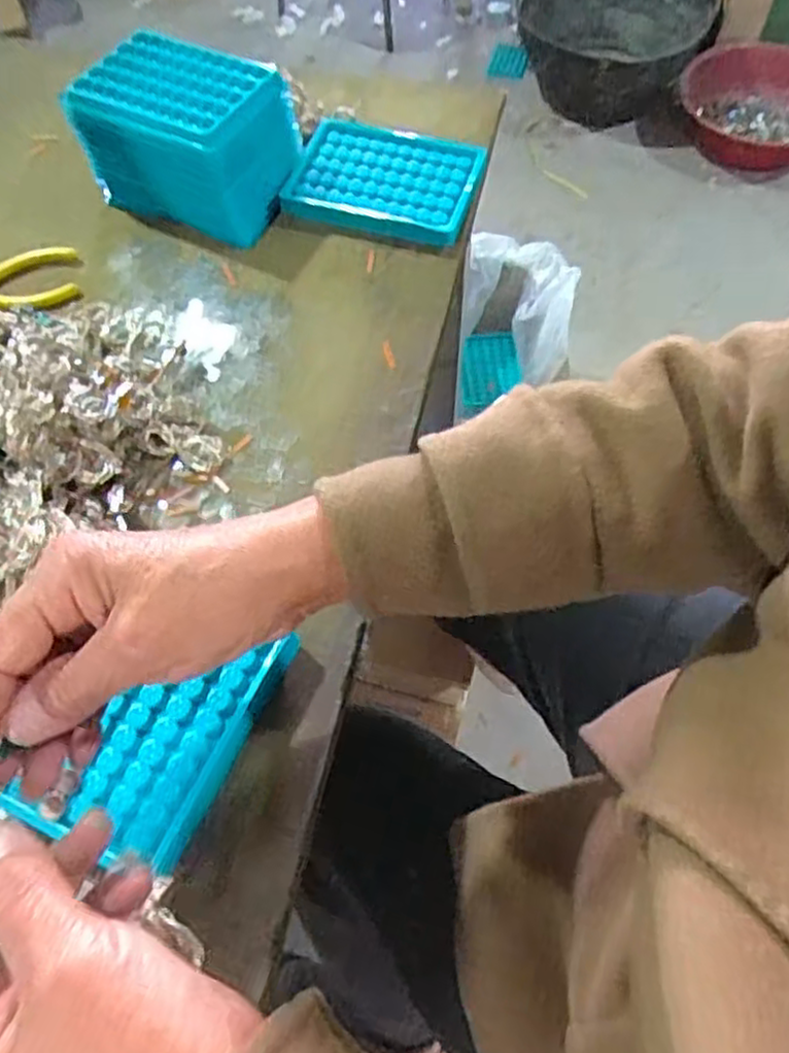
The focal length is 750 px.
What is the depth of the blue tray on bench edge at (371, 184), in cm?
55.2
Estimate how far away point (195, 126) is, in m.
0.49
